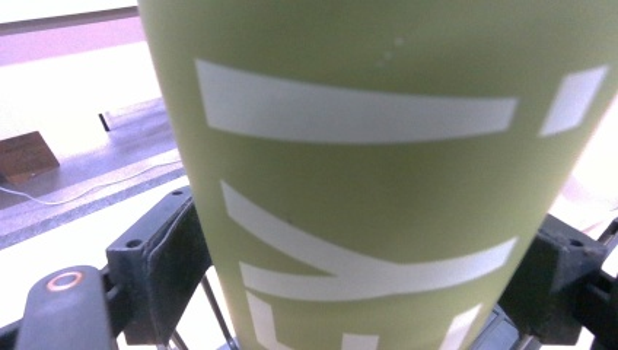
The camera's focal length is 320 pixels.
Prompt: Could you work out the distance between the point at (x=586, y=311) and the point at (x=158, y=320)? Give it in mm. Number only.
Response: 90

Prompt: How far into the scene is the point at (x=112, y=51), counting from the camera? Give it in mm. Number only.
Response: 1194

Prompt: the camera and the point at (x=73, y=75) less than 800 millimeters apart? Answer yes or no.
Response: no

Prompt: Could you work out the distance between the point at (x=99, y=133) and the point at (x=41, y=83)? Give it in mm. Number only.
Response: 872

